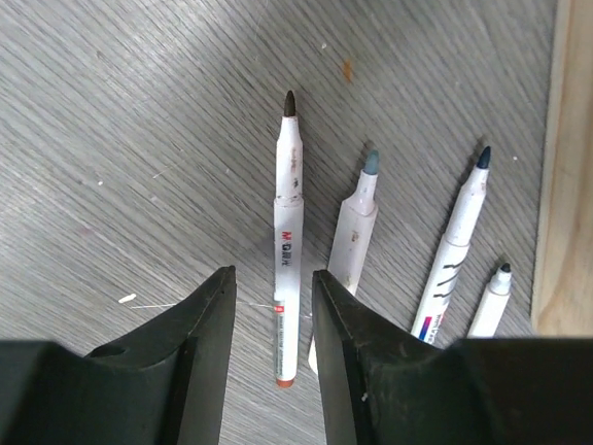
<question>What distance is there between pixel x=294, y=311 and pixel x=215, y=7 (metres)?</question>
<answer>0.11 m</answer>
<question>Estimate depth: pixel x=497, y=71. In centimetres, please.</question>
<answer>12 cm</answer>
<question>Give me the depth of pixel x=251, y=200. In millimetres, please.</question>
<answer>141 mm</answer>
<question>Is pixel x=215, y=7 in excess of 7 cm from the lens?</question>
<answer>yes</answer>
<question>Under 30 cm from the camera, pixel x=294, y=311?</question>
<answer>yes</answer>
